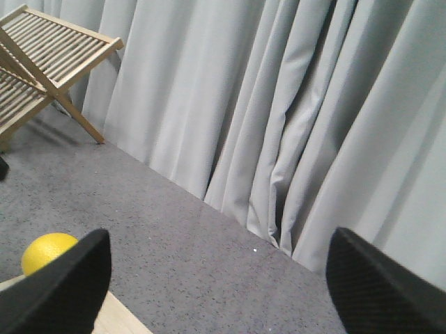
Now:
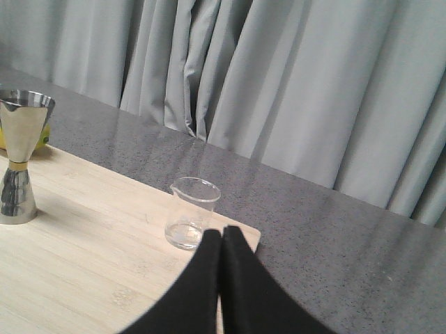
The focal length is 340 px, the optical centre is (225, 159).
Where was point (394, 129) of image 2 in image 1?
out of view
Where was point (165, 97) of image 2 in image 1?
[250, 197]
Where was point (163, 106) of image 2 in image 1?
[247, 205]
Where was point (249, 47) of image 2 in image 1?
[353, 160]
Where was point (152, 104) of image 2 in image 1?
[236, 203]
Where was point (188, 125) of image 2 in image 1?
[271, 234]
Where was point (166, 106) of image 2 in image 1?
[251, 206]
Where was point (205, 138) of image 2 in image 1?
[290, 252]
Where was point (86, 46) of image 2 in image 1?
[180, 135]
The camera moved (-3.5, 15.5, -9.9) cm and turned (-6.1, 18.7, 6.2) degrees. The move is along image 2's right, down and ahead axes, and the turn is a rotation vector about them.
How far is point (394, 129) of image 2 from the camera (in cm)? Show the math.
Match in image 1: out of view, so can't triangulate
Estimated depth ~ 67.2 cm
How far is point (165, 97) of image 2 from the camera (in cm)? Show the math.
Match in image 1: (250, 197)
Lens distortion: small
With the camera's turn undone = (250, 197) rotated by (6.1, -18.7, -6.2) degrees = (140, 164)
Parallax in y = 164 - 97 = 67 px
Pixels from centre = 164 - 159 = 5 px
Depth = (focal length * move down - pixels from centre * move ahead) / parallax = (340 * 15.5 - 5 * (-9.9)) / 67 = (5270 - (-49.5)) / 67 = 5319.5 / 67 = 79.4 cm
